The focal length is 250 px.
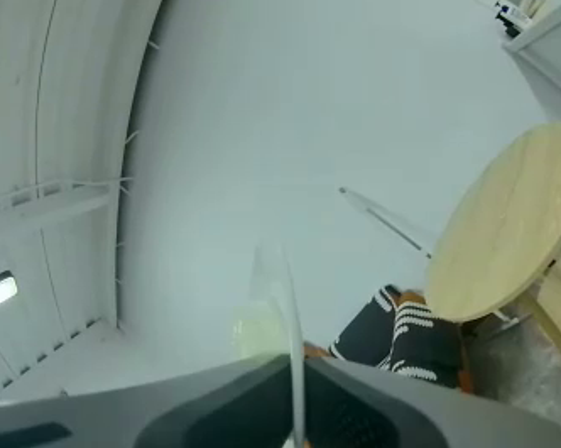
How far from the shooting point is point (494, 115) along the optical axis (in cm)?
87.3

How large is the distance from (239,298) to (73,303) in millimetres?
1921

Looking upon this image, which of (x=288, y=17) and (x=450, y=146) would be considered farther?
(x=288, y=17)

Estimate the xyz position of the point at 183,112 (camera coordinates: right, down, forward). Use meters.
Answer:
(-0.636, -0.720, 1.565)

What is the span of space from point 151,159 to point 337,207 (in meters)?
1.403

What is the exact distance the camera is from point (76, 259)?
81.79 inches

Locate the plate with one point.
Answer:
(288, 311)

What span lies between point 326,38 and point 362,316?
1.515 m

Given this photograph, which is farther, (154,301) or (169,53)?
(154,301)

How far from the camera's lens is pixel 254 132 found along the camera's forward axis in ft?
4.594

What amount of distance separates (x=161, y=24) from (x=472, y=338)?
281.1 cm

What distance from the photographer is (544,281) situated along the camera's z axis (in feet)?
2.288

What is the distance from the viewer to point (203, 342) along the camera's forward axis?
2.227m

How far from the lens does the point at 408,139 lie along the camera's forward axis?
1.077m

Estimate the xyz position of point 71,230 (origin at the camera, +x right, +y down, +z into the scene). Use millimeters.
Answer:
(-1781, 43, 1898)

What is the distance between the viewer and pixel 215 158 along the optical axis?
1557 mm

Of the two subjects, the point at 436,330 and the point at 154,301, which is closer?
the point at 436,330

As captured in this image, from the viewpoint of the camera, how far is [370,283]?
4.493ft

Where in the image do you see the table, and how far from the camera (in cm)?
(511, 222), 42.5 cm
